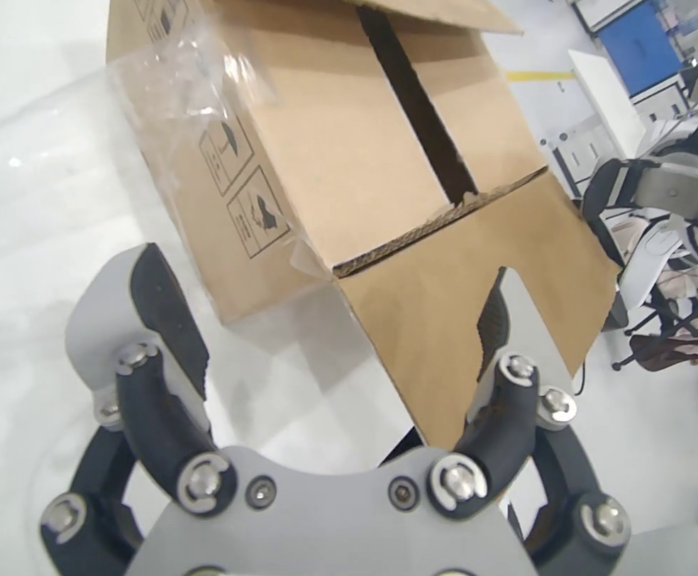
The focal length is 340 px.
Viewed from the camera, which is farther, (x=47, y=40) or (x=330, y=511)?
(x=47, y=40)

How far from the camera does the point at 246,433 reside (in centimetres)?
26.7

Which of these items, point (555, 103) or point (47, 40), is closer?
point (47, 40)

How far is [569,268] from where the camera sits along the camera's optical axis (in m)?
0.273

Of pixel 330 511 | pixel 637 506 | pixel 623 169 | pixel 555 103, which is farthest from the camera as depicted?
pixel 555 103

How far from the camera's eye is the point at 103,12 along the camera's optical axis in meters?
0.252

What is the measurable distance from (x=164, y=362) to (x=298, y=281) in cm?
9.0

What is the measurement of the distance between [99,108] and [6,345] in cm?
18.6

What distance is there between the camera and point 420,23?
0.272 m

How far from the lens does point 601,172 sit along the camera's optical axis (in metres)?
0.293

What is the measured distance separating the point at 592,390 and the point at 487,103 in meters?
2.370

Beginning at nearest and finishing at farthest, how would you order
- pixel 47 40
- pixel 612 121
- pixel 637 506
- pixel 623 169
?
pixel 47 40 < pixel 623 169 < pixel 612 121 < pixel 637 506

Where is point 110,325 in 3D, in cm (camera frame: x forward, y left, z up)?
(8.2, 6.0, -1.0)

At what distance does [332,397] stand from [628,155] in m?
1.594

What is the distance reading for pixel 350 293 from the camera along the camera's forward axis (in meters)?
0.146

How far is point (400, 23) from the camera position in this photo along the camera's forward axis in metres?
0.259

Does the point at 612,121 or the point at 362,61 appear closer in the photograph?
the point at 362,61

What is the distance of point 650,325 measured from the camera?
2.230m

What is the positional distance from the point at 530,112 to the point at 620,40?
400.4cm

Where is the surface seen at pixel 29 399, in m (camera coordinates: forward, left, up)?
(0.194, 0.193, -0.068)

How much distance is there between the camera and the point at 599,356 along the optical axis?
223.6 cm

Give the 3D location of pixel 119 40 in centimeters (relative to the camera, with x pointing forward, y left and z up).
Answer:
(20.6, 16.1, 17.3)

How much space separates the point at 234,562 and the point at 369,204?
0.145 meters
